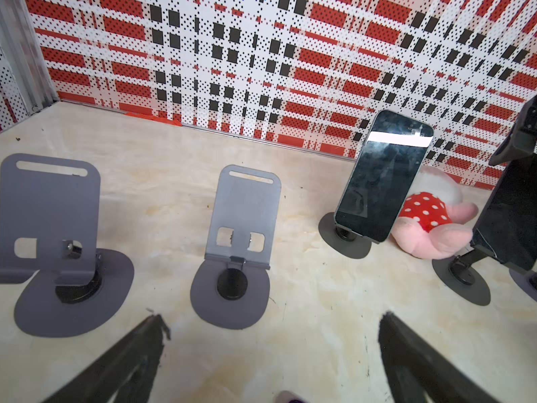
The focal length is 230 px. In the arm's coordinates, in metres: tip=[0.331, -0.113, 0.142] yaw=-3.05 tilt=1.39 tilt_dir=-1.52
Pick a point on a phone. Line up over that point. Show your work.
Phone: pixel (526, 212)
Going straight down, the gripper lands: below the picture
Error right in the picture ≈ 0.350 m
Error up in the picture ≈ 0.178 m
Picture right, in the arm's axes = (cos(yaw), sin(yaw)) = (cos(-3.05), sin(-3.05)) = (-0.996, -0.091)
Picture up, in the arm's axes = (-sin(yaw), cos(yaw)) = (0.091, -0.996)
Move = error right · picture right + error up · picture up = 0.350 · (-0.996, -0.091) + 0.178 · (0.091, -0.996) = (-0.332, -0.209) m
New position = tip + move = (0.331, -0.113) + (-0.332, -0.209) = (-0.001, -0.322) m
Length of the move = √((-0.332)² + (-0.209)²) = 0.392 m
Already lined up (within 0.02 m)? 0.392 ≥ 0.02, so no
